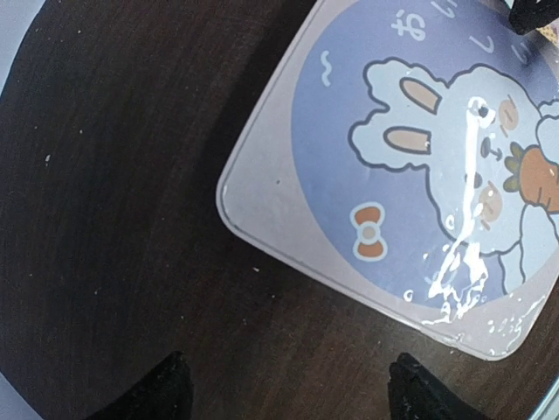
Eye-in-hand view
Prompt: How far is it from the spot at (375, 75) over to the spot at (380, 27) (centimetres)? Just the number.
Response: 2.6

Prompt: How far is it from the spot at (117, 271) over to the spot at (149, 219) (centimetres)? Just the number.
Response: 5.6

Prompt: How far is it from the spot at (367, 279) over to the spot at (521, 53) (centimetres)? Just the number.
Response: 14.2

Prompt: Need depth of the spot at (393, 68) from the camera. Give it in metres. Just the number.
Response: 0.112

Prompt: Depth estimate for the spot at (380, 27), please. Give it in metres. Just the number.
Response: 0.111

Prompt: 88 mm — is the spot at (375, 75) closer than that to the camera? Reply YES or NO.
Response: NO

